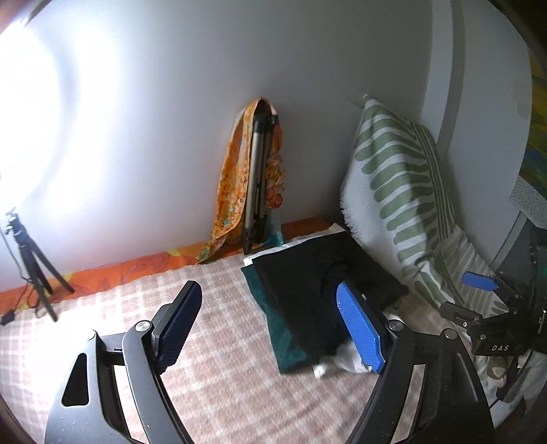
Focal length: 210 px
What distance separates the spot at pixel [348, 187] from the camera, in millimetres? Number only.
564
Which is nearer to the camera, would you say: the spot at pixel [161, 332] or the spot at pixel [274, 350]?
spot at pixel [161, 332]
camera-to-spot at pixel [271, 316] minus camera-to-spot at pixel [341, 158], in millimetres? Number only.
-268
